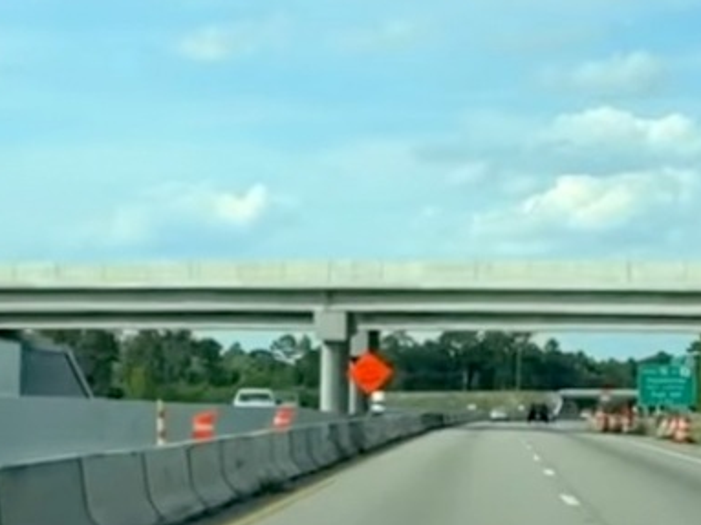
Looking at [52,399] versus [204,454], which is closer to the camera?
[204,454]

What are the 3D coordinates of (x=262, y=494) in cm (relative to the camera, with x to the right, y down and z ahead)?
(-133, 352, 3112)

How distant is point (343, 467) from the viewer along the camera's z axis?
4404 cm

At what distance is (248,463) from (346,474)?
8.42 metres

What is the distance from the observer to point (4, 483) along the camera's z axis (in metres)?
16.3

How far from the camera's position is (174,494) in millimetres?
24382

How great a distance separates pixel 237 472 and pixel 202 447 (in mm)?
2851

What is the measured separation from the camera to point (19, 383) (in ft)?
237

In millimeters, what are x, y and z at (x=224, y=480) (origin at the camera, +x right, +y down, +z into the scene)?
(-1759, 3035, 28669)

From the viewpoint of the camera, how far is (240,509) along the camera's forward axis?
88.9ft

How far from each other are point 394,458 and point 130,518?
96.3 feet

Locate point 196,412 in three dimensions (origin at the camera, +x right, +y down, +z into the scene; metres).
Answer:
(-4.05, 3.96, 54.29)

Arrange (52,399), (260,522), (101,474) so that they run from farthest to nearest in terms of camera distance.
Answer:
(52,399) > (260,522) > (101,474)

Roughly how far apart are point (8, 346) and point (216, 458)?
137ft

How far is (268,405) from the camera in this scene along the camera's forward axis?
76.8 meters

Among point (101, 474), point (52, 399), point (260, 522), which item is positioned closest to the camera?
point (101, 474)

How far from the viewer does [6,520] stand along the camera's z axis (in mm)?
16358

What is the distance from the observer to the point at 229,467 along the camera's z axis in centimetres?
2936

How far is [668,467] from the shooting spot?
44668mm

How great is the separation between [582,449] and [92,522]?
4221 cm

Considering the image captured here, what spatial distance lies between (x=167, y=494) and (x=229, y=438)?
6.30 meters

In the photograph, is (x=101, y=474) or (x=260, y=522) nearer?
(x=101, y=474)

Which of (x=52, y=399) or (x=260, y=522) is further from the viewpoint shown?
(x=52, y=399)
